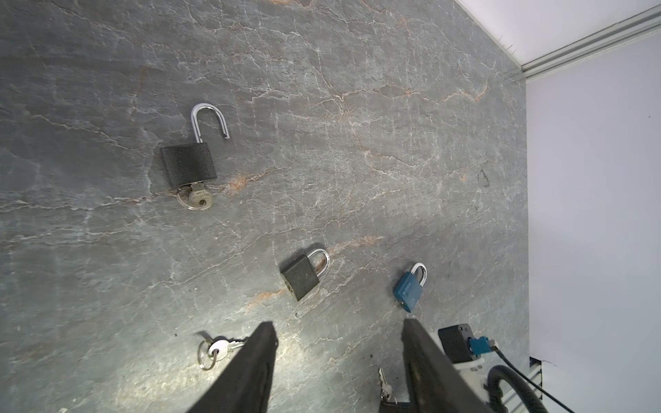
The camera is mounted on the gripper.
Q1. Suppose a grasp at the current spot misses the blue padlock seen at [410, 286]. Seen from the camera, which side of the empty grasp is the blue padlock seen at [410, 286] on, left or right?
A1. right

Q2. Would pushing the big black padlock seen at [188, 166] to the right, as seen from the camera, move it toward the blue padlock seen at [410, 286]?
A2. yes

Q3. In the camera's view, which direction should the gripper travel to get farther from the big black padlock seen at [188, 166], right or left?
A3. right

